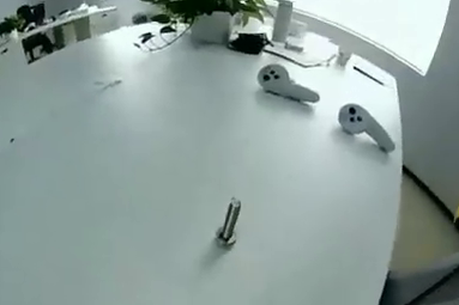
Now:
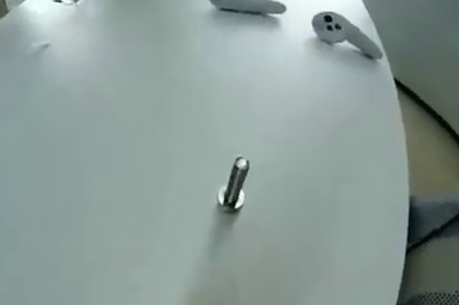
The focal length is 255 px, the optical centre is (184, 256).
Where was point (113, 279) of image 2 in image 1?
[116, 272]
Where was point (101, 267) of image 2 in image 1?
[109, 260]
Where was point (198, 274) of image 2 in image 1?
[184, 286]
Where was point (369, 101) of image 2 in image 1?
[373, 186]
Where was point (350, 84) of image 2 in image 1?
[359, 170]
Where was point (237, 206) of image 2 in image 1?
[230, 241]
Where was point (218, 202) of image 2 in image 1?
[215, 236]
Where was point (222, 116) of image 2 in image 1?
[239, 176]
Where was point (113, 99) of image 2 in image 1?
[159, 142]
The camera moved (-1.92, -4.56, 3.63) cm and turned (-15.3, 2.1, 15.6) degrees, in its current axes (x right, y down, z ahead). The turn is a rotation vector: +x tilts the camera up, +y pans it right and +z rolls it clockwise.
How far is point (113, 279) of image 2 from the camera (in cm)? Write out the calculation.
Same point in image 1: (116, 272)
Lens distortion: small
With the camera's turn undone = (116, 272) rotated by (15.3, -2.1, -15.6) degrees = (103, 223)
Shift in y = 223 - 279 = -56 px
Pixels from centre = 223 - 256 = -33 px
Depth = (focal length * move down - pixels from centre * move ahead) / shift = (255 * (-4.56) - (-33) * 3.63) / (-56) = (-1162.8 - (-119.79)) / (-56) = -1043.01 / (-56) = 18.6 cm
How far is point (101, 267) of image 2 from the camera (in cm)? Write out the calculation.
Same point in image 1: (109, 260)
Lens distortion: small
With the camera's turn undone = (109, 260) rotated by (15.3, -2.1, -15.6) degrees = (92, 213)
Shift in y = 213 - 267 = -54 px
Pixels from centre = 213 - 256 = -43 px
Depth = (focal length * move down - pixels from centre * move ahead) / shift = (255 * (-4.56) - (-43) * 3.63) / (-54) = (-1162.8 - (-156.09)) / (-54) = -1006.71 / (-54) = 18.6 cm
